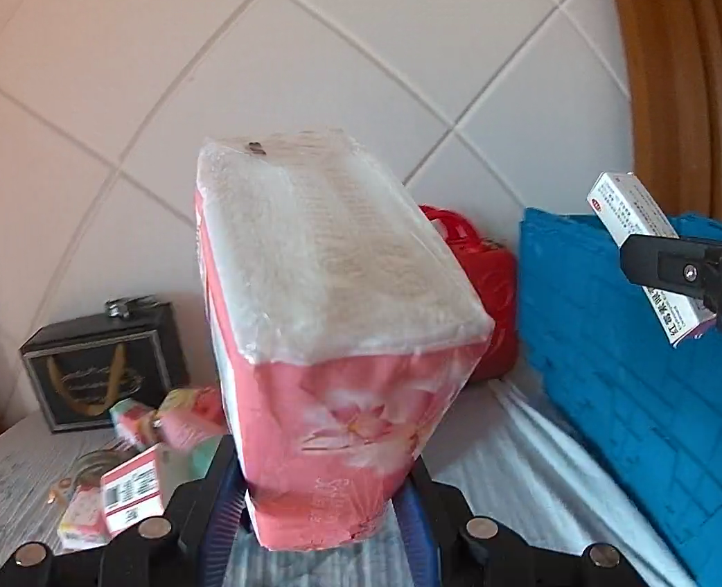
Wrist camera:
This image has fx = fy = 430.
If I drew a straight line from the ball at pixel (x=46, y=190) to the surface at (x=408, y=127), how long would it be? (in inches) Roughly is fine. I don't see a ball.
At what distance from the camera does the surface at (x=596, y=148) appear? (in inches) Roughly is fine. Estimated at 31 in.
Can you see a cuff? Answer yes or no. no
Tell me how far into the scene the surface at (x=421, y=299) sits, measured from the camera. (in inches) Roughly is fine. That's 3 in.
Is a white tiled wall visible? Answer yes or no. yes
